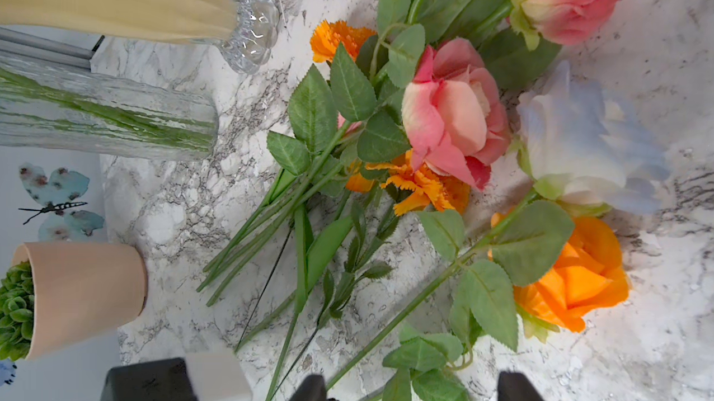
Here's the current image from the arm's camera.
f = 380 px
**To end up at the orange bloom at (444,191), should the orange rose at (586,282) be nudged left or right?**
left

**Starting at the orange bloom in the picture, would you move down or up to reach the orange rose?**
down

